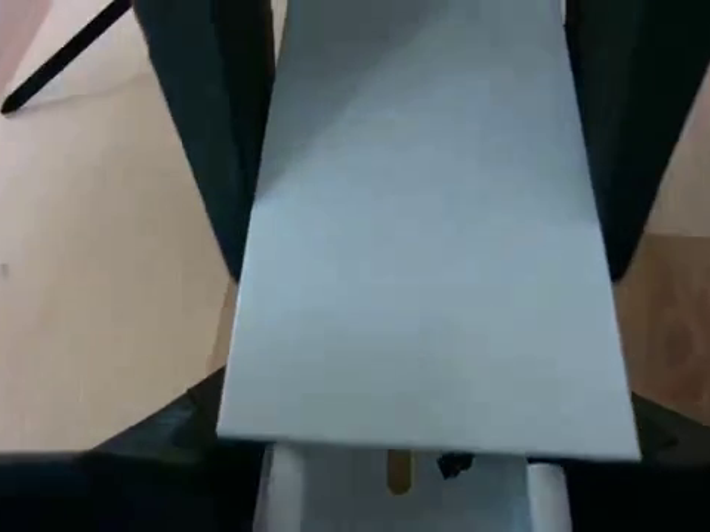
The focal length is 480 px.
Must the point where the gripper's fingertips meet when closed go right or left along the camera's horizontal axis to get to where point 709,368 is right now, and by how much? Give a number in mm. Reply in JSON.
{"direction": "right", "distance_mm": 79}

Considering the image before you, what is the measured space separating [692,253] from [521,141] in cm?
9.1

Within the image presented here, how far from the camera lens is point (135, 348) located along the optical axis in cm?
13.1

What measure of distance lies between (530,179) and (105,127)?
0.493ft

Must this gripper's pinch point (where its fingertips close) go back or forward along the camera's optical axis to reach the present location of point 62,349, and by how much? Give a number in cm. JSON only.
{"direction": "forward", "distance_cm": 2.3}

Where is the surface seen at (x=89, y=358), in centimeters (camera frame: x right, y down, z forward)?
(-7.3, 2.6, 13.1)

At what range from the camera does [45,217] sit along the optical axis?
0.492 ft

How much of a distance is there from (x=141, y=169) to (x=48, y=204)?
31 millimetres

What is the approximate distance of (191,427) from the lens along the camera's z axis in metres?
0.063

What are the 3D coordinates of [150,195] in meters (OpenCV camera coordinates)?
(-0.065, -0.022, 0.152)

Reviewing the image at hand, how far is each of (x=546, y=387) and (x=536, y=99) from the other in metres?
0.044

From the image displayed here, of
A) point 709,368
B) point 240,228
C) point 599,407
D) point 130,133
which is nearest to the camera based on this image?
point 599,407

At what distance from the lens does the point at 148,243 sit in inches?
5.68

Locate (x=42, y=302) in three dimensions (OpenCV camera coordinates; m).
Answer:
(-0.092, 0.011, 0.138)

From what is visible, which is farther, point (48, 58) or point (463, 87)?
point (48, 58)

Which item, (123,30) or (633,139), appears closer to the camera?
(633,139)

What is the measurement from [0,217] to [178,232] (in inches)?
2.37

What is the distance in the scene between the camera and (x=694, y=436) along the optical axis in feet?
0.201

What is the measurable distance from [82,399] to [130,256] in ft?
0.139

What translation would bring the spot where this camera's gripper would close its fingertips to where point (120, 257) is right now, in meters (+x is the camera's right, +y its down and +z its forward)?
(-0.080, -0.022, 0.033)

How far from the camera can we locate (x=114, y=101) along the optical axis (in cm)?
16.9

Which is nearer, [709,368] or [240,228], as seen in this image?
[240,228]

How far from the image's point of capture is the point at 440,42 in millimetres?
82

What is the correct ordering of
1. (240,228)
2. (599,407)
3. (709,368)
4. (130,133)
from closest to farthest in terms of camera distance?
(599,407) < (240,228) < (709,368) < (130,133)

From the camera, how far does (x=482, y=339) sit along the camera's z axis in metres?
0.063

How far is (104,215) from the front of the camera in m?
0.149

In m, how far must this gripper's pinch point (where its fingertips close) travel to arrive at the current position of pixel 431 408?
0.050
